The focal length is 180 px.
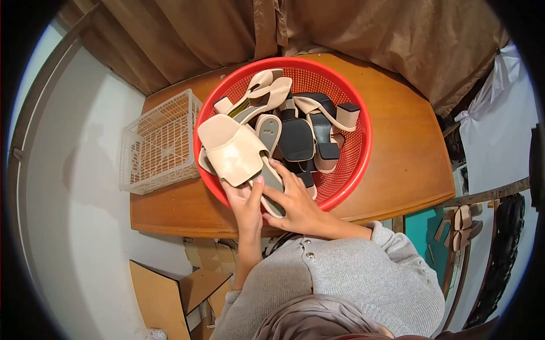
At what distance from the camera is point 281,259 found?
23.5 cm

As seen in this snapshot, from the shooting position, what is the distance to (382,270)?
0.569 feet

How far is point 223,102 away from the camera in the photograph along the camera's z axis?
0.45m

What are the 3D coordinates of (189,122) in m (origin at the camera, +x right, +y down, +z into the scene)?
(-0.295, -0.154, 0.528)

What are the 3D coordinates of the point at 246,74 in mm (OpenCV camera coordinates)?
(-94, -288, 476)

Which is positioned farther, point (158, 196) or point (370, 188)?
point (158, 196)

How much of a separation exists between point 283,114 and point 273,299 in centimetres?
46.8

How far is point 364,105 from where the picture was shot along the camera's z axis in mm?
383

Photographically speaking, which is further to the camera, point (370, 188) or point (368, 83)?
point (368, 83)

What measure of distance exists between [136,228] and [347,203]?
0.92 metres

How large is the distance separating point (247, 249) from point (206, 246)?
106.5 centimetres

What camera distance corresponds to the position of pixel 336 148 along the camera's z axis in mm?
389

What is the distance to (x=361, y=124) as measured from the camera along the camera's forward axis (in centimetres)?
39.9

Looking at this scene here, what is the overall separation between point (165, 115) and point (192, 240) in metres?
0.97

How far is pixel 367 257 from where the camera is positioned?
0.20 m

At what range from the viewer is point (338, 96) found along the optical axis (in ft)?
1.54

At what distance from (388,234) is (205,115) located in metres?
0.54

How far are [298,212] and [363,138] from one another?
0.25 metres

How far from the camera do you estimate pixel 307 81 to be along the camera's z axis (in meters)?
0.51

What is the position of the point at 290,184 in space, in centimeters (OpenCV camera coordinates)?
(2.3, 2.9, 29.9)
